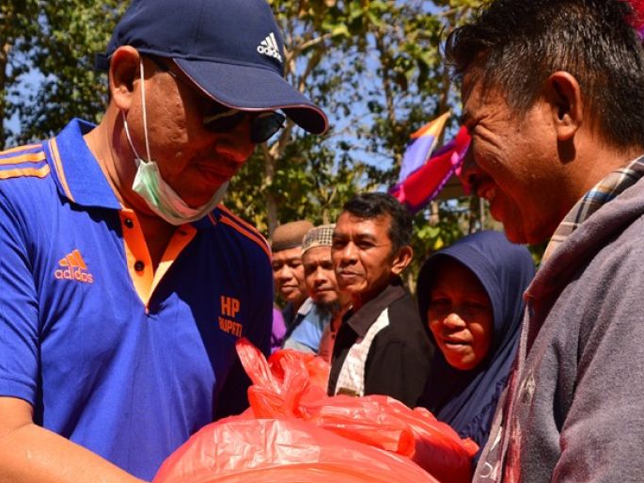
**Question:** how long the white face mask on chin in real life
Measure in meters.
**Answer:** 0.19m

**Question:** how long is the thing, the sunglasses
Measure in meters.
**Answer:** 0.16m

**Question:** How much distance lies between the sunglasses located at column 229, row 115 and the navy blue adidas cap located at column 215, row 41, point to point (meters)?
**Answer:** 0.08m

